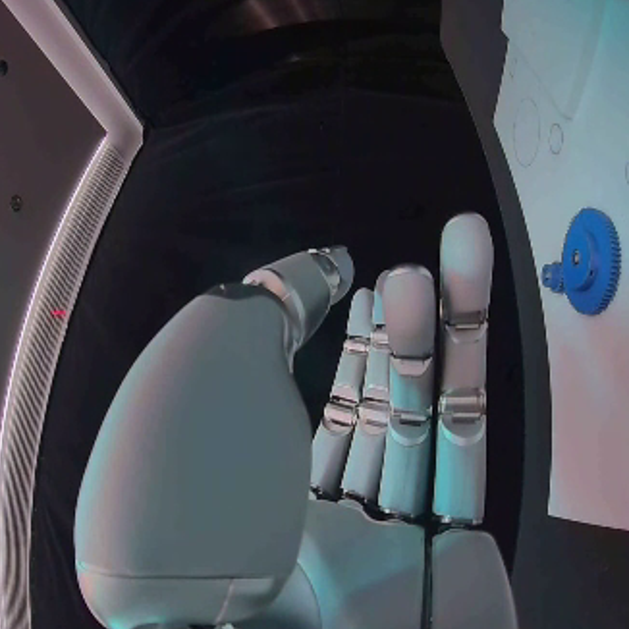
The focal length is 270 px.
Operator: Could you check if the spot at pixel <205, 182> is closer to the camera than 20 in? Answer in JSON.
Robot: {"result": false}
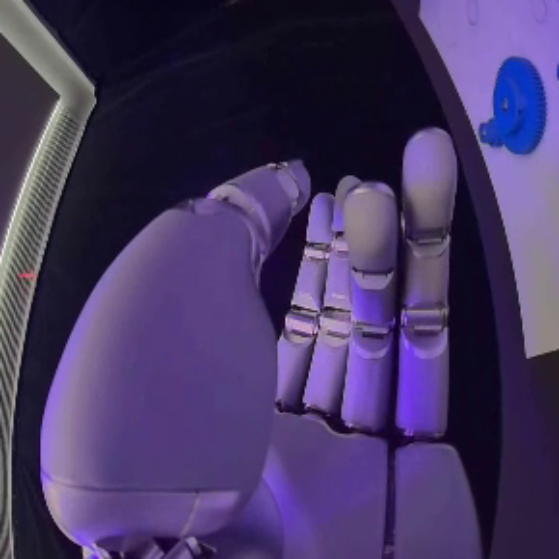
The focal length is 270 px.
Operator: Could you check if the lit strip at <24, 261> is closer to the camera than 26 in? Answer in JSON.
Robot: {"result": false}
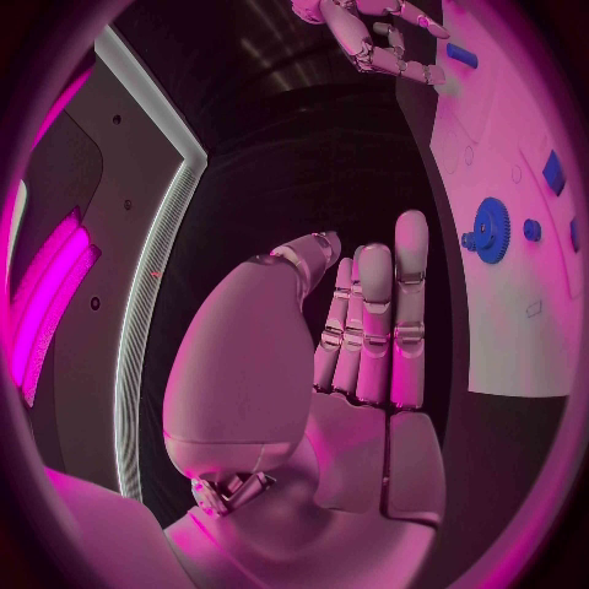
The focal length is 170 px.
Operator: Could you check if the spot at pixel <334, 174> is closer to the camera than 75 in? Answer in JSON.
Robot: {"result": true}
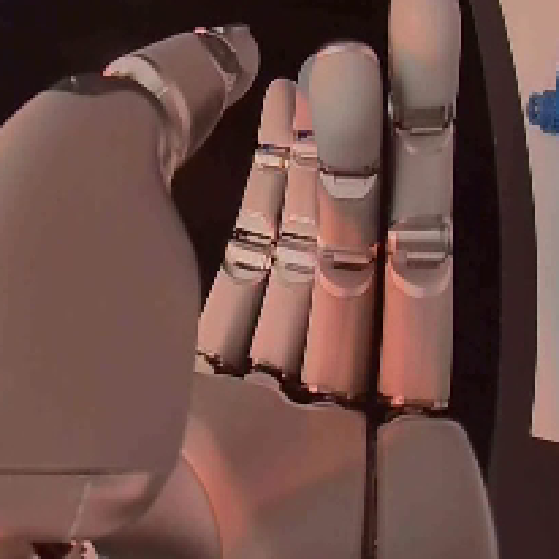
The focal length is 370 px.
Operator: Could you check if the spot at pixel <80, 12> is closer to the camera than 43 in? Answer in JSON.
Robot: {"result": true}
